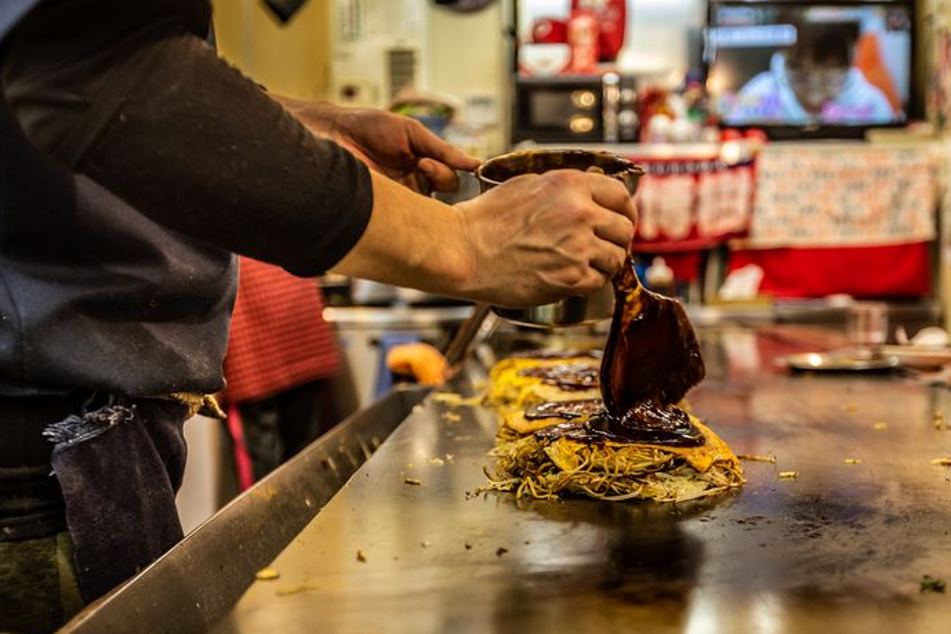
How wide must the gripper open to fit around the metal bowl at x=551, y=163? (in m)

0.130 m

